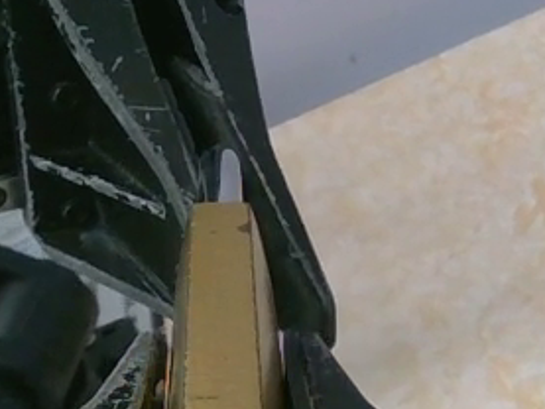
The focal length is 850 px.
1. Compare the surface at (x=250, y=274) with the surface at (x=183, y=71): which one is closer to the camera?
The surface at (x=250, y=274).
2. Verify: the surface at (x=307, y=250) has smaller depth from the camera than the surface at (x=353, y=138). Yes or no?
Yes.
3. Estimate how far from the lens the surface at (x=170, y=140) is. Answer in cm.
Roughly 17 cm.
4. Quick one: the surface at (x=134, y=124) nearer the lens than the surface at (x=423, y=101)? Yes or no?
Yes.
